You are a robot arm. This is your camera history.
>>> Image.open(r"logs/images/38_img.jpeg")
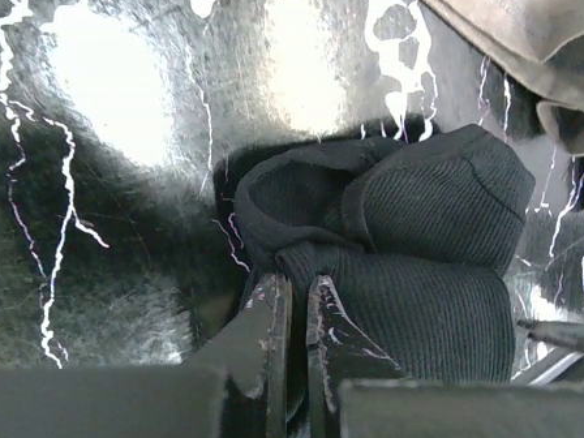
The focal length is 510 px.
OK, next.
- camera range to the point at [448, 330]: 0.150 m
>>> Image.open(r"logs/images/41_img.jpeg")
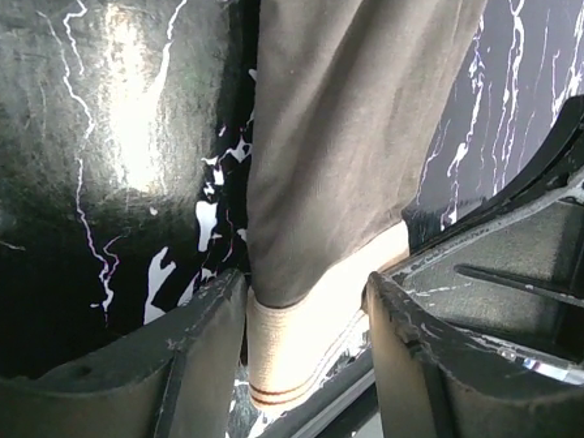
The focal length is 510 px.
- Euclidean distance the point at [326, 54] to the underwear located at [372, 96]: 0.017 m
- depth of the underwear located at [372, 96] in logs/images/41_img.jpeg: 0.138 m
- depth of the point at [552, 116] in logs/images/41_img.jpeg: 0.361 m
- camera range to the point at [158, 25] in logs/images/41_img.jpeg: 0.114 m
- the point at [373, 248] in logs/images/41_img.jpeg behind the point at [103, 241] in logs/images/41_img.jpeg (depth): 0.051 m
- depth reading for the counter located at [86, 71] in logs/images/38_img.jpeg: 0.117 m
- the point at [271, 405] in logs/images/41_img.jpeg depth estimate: 0.160 m
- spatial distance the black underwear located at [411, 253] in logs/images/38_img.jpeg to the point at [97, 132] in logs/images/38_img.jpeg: 0.102 m
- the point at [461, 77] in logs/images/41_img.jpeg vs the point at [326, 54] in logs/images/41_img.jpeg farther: the point at [461, 77] in logs/images/41_img.jpeg
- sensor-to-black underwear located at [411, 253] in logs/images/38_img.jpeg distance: 0.167 m
